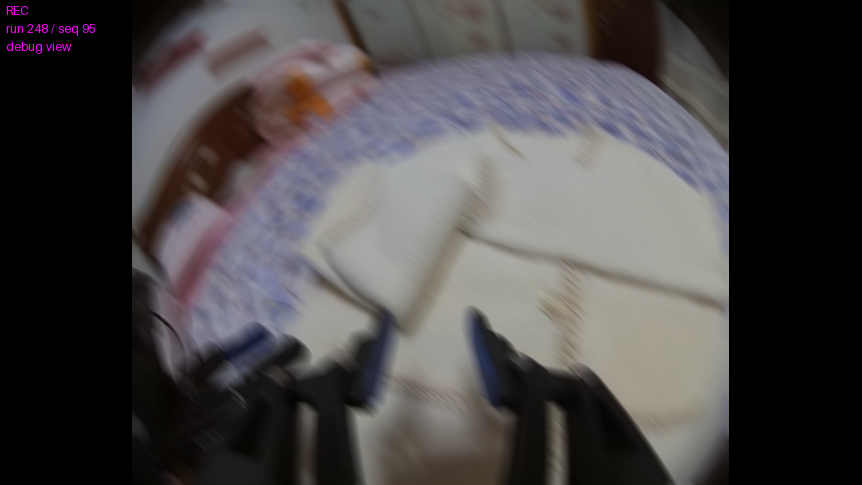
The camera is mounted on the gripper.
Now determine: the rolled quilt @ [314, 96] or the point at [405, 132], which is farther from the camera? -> rolled quilt @ [314, 96]
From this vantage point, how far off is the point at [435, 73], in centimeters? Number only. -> 93.7
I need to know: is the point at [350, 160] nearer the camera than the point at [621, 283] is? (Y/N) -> N
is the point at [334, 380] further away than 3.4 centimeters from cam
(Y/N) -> Y
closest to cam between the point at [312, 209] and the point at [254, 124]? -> point at [312, 209]
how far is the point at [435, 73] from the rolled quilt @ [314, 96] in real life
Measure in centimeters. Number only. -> 60.3
